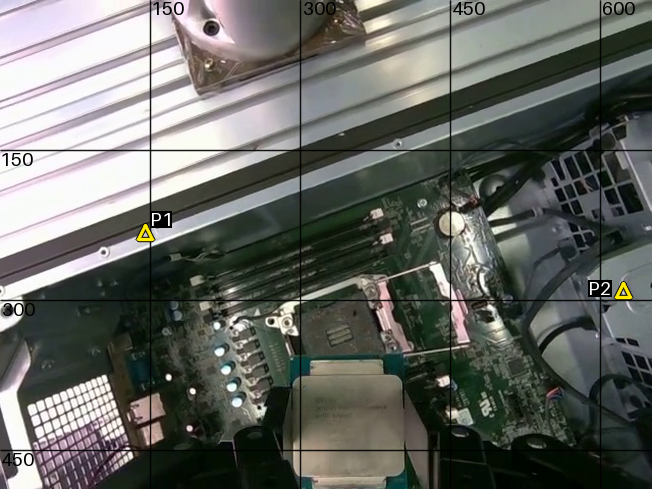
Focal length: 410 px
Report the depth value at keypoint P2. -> Approximately 23.6 cm
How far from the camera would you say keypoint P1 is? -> Approximately 17.8 cm
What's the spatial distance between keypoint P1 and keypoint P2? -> Approximately 26.5 cm
